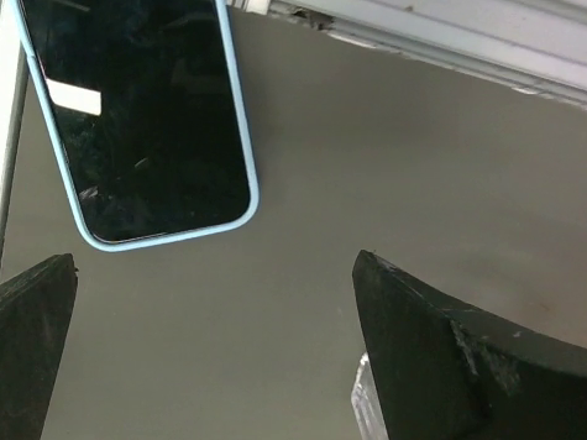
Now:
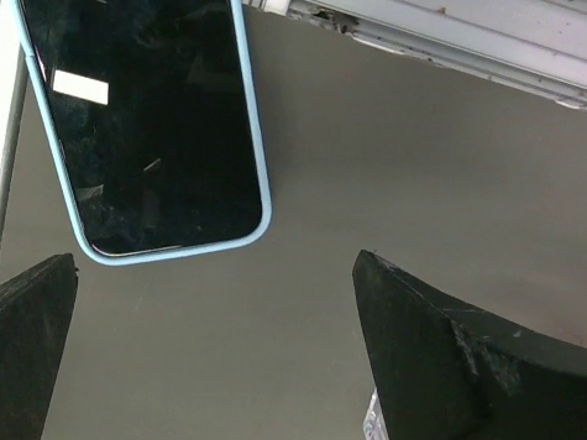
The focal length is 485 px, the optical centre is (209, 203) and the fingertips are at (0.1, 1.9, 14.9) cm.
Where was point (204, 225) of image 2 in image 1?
[197, 211]
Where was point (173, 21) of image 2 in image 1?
[158, 29]
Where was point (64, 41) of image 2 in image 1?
[63, 42]
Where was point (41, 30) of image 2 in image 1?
[41, 31]
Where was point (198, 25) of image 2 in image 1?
[180, 32]
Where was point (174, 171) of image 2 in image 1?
[168, 162]
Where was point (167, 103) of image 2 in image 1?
[159, 98]
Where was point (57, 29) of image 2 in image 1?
[56, 30]
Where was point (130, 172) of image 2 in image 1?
[127, 163]
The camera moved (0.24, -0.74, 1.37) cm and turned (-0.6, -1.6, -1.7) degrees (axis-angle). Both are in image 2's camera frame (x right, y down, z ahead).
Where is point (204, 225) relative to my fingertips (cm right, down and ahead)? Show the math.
In image 1: (197, 211)
Lens distortion: small
Corrected for the turn = (197, 211) rotated by (0.6, 1.6, 1.7) degrees = (210, 206)
Shift in y = 206 − 225 = -19 px
Pixels from centre = 206 − 203 = 3 px
Depth = (focal length × move down − pixels from centre × move ahead) ÷ shift = (485 × (-0.74) − 3 × 1.37) ÷ (-19) = (-358.9 − 4.11) ÷ (-19) = -363.01 ÷ (-19) = 19.1 cm
Right of the camera = (x − centre x) × depth ÷ focal length = (204 − 209) × 19.1 ÷ 485 = -0.2 cm
Down from the camera = (y − centre y) × depth ÷ focal length = (225 − 203) × 19.1 ÷ 485 = 0.9 cm
From the fingertips = (right, down, depth) − fingertips = (-0.2, 0.9, 19.1) − (0.1, 1.9, 14.9) = (-0.3, -1.0, 4.2) cm
Between the fingers? no
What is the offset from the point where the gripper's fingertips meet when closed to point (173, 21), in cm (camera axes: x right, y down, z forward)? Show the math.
In image 1: (158, 29)
Lens distortion: small
Corrected for the turn = (158, 29) rotated by (0.6, 1.6, 1.7) degrees = (177, 22)
Shift in x = 177 − 173 = 4 px, too small to triangulate
Depth ≈ 16.1 cm
Right of the camera = (x − centre x) × depth ÷ focal length = (173 − 209) × 16.1 ÷ 485 = -1.2 cm
Down from the camera = (y − centre y) × depth ÷ focal length = (21 − 203) × 16.1 ÷ 485 = -6.0 cm
From the fingertips = (right, down, depth) − fingertips = (-1.2, -6.0, 16.1) − (0.1, 1.9, 14.9) = (-1.3, -7.9, 1.2) cm
Between the fingers? no
